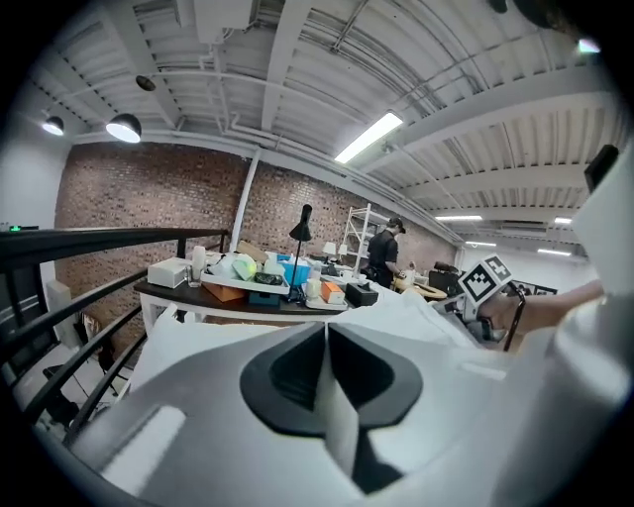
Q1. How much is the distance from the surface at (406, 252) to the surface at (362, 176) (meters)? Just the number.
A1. 2.65

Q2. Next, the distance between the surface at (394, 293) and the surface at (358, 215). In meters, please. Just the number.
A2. 2.15

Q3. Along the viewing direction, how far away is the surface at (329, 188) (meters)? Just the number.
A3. 3.02

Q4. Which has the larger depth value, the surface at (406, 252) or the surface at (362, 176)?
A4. surface at (406, 252)

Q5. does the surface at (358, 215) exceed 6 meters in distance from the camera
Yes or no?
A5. No.

